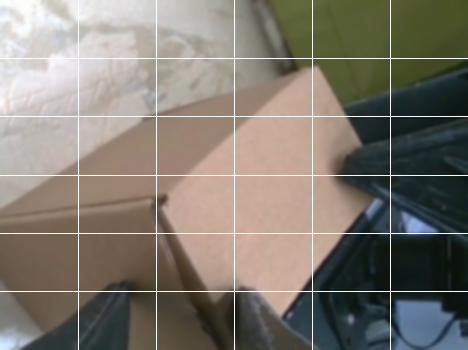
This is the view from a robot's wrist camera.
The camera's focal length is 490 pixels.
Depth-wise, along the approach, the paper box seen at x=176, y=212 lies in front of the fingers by 0.8 centimeters.
